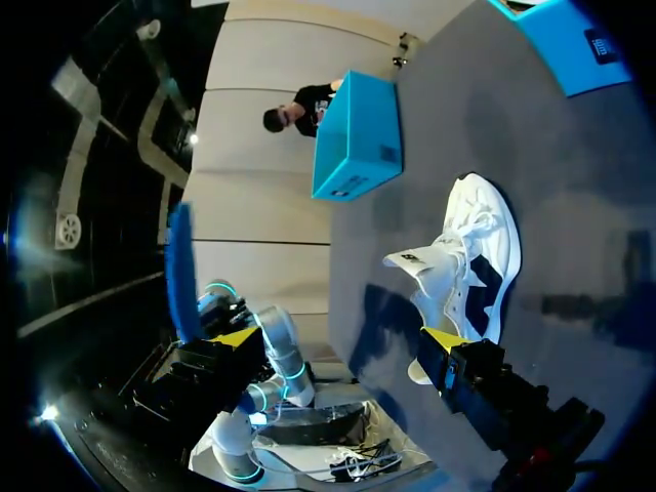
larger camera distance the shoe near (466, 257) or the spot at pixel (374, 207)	the spot at pixel (374, 207)
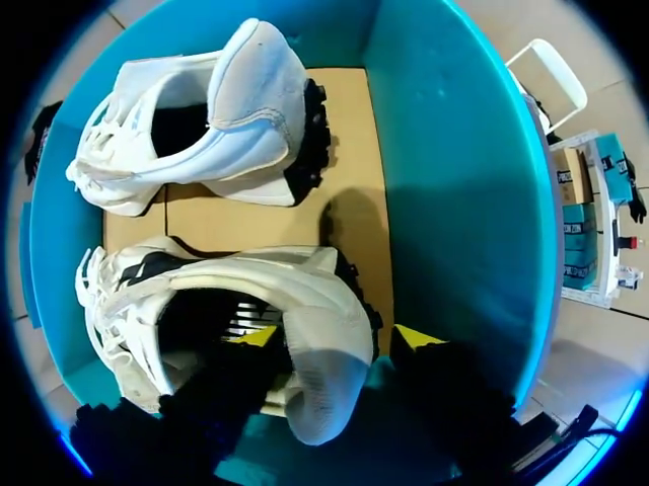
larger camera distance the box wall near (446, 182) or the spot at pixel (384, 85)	the spot at pixel (384, 85)
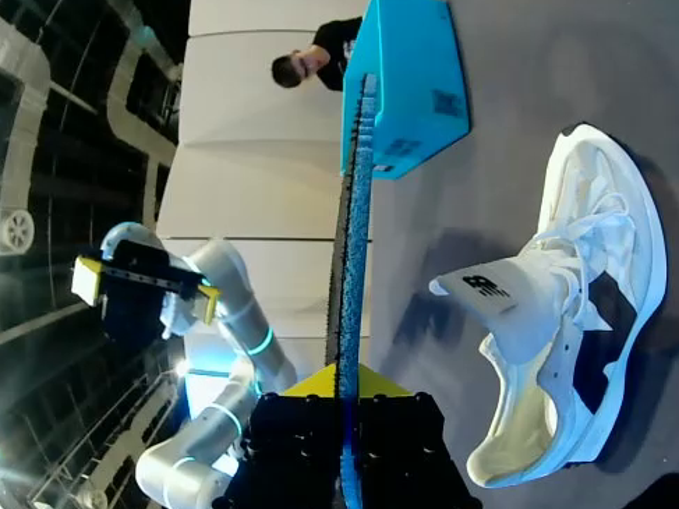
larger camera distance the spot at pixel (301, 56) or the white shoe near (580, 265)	the spot at pixel (301, 56)
